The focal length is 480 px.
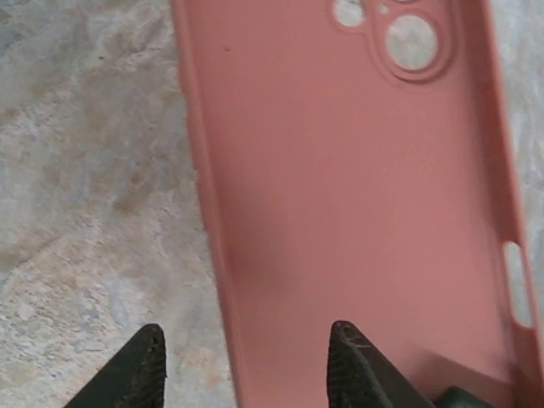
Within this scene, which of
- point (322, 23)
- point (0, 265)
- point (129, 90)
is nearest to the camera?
point (322, 23)

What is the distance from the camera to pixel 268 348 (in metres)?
0.112

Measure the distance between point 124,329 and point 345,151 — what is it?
0.111 m

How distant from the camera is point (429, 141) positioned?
0.375ft

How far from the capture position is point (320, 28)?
107 mm

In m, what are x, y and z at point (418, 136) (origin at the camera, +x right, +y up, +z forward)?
(0.034, 0.016, 0.114)

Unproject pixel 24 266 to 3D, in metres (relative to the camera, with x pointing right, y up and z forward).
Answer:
(-0.082, -0.021, 0.152)

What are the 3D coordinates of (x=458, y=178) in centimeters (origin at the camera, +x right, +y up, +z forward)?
(4.4, 0.6, 11.6)

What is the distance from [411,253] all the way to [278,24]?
61 mm

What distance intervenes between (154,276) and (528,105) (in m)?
0.303

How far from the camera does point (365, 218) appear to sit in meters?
0.113

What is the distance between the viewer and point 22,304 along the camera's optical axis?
15.2 centimetres

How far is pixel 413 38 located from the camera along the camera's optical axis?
112 mm

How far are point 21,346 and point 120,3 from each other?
12.5 cm

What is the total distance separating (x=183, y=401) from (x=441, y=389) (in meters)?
0.105

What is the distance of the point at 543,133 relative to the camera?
1.193 ft

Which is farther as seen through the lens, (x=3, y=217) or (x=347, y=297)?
(x=3, y=217)

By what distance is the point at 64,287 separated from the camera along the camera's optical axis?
0.160 meters

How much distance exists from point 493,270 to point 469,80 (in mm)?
46

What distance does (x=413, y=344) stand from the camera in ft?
0.391

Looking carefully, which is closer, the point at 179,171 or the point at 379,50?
the point at 379,50

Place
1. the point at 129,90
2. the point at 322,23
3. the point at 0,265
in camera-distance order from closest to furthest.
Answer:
the point at 322,23
the point at 0,265
the point at 129,90
